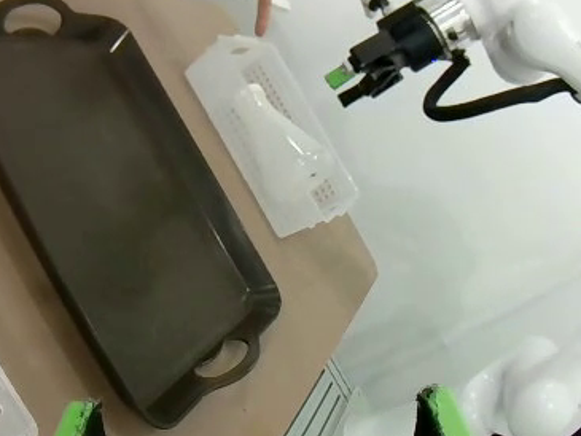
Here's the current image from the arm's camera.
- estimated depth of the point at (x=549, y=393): 0.8 m
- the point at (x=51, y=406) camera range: 0.4 m
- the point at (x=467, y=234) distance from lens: 1.7 m
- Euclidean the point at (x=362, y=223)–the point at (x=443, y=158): 0.3 m
